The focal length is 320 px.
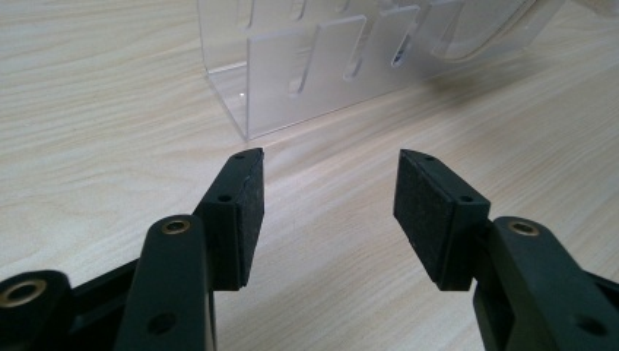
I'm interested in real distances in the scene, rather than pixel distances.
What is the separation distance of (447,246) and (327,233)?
0.090m

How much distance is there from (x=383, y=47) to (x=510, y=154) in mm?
120

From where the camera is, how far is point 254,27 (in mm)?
205

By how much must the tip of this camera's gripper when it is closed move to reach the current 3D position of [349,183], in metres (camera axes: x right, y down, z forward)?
(0.013, 0.003, 0.073)

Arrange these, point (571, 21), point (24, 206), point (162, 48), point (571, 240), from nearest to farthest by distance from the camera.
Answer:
point (24, 206), point (571, 240), point (162, 48), point (571, 21)

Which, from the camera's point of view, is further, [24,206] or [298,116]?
[298,116]

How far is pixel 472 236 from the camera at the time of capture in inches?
3.07

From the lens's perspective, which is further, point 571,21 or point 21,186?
point 571,21

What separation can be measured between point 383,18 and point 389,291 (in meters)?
0.139

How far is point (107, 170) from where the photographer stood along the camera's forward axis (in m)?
0.163

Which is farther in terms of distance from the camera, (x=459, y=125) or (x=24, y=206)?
(x=459, y=125)

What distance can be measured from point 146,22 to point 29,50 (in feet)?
0.244

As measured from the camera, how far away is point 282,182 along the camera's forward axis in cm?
17.7

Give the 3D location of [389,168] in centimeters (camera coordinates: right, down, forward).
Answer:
(4.9, -0.4, 19.6)

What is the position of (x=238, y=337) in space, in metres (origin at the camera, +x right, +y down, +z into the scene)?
(-0.030, 0.067, 0.131)

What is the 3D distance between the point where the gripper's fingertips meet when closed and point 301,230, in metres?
0.059

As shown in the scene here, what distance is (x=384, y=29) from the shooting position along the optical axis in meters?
0.174

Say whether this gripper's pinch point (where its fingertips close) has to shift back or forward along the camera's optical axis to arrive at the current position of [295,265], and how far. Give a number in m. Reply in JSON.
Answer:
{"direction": "forward", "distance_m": 0.041}

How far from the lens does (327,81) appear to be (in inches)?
7.16

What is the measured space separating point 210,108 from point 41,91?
0.096 metres

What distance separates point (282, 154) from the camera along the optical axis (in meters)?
0.188

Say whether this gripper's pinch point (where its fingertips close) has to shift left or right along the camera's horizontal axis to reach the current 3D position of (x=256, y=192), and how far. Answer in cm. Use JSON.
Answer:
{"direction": "left", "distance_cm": 2.7}

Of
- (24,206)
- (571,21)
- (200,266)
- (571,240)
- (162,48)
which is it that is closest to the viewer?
(200,266)

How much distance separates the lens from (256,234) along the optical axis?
0.097m

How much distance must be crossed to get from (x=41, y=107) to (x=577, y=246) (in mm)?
321

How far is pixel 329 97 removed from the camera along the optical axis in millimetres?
196

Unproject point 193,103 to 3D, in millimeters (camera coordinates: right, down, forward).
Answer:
(-73, -46, 199)
